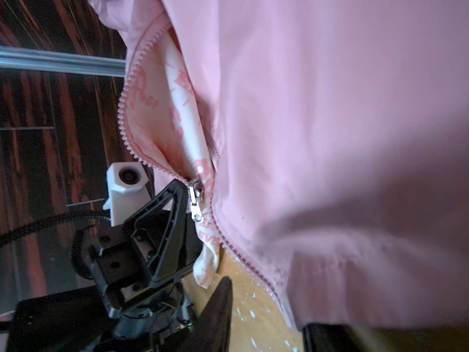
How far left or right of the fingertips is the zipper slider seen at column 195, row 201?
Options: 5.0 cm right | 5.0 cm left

5.0 cm left

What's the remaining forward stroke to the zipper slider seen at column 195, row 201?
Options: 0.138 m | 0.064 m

0.064 m

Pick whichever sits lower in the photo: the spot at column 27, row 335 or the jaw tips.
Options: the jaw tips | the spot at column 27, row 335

the spot at column 27, row 335

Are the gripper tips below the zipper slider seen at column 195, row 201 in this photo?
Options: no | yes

yes

